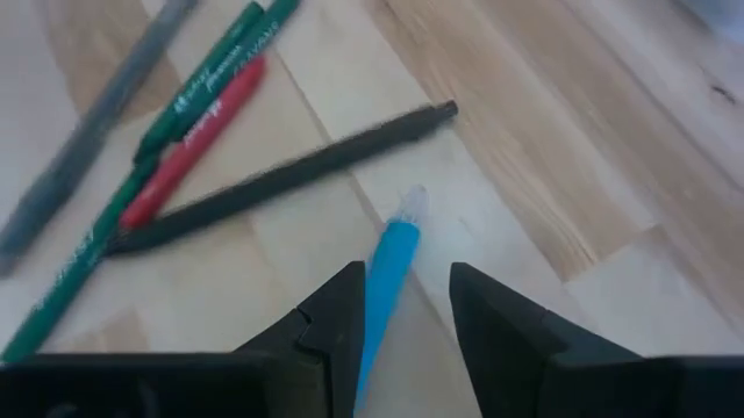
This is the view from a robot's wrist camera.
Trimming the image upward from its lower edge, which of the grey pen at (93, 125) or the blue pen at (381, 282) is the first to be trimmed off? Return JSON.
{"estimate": "the blue pen"}
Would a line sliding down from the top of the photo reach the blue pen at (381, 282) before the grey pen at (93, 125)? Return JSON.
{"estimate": "no"}
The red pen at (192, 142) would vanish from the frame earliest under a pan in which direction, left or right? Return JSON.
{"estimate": "right"}
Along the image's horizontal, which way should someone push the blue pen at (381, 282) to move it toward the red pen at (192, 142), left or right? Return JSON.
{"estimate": "left"}
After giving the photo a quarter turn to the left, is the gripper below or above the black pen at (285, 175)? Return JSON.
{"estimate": "above"}
